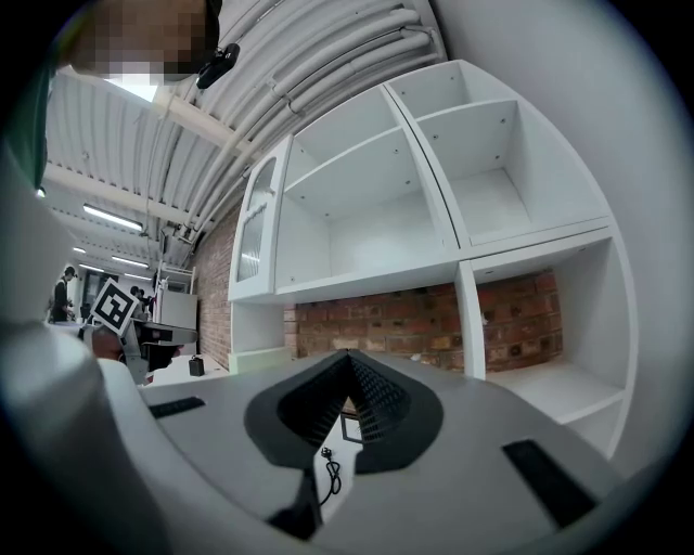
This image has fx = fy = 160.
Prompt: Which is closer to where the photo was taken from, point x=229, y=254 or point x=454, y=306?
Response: point x=454, y=306

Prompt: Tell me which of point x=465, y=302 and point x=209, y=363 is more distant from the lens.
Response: point x=209, y=363

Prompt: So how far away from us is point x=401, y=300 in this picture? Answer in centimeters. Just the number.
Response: 53.6

